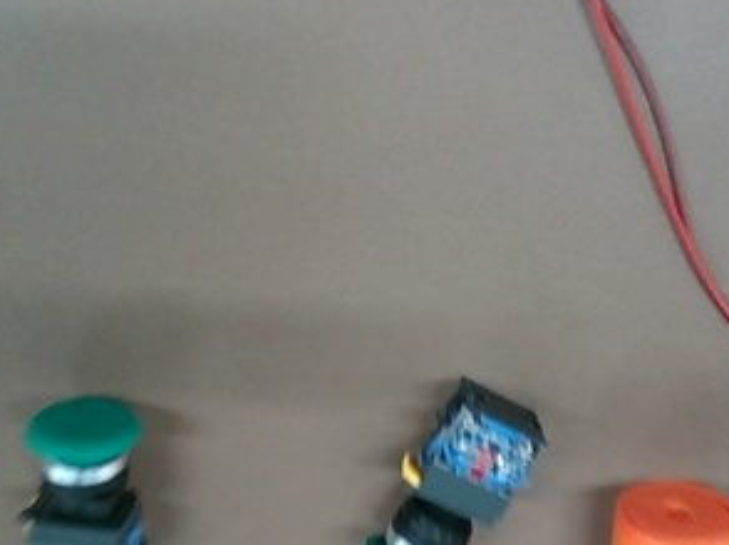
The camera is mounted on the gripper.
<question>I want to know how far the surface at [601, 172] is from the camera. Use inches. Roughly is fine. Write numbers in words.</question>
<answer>thirteen inches</answer>
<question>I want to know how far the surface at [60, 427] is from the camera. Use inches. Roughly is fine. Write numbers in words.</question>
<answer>fourteen inches</answer>
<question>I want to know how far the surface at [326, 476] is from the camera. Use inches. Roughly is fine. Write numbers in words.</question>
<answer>fifteen inches</answer>
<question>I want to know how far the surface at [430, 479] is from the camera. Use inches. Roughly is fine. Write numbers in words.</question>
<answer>thirteen inches</answer>
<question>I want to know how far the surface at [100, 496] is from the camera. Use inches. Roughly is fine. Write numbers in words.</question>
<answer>fourteen inches</answer>
